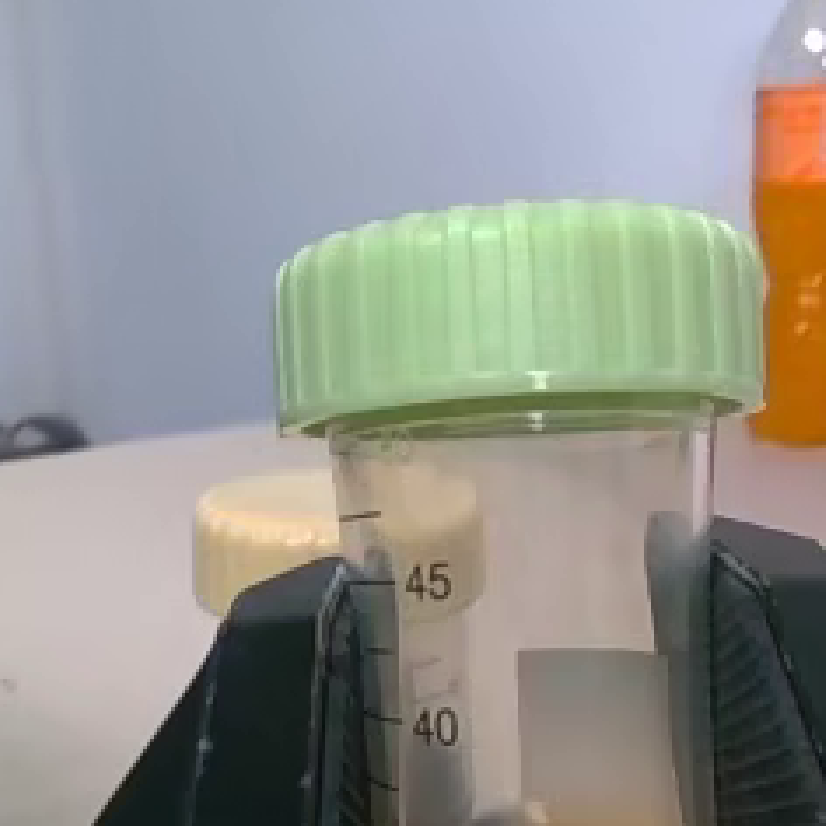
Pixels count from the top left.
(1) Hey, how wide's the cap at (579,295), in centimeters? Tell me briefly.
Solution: Best guess: 1.3 cm.
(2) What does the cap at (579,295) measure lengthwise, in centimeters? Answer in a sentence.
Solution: It's about 3.3 cm long.
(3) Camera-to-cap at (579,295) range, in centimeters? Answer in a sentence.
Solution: The cap at (579,295) sits about 8.6 cm away.
